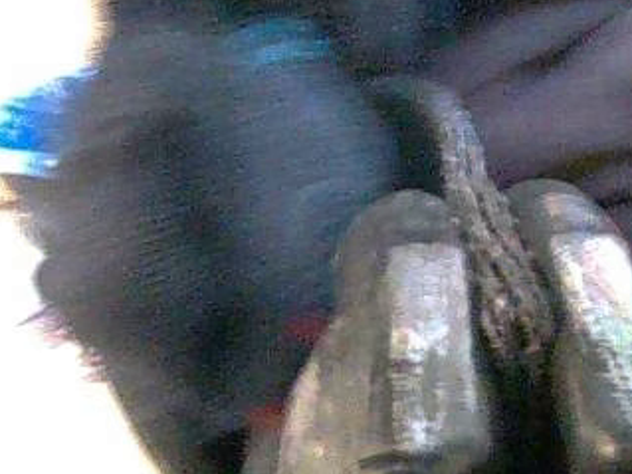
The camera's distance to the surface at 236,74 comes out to 0.116 meters.
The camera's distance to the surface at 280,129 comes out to 0.114 meters.
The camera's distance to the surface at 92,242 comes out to 0.105 meters.
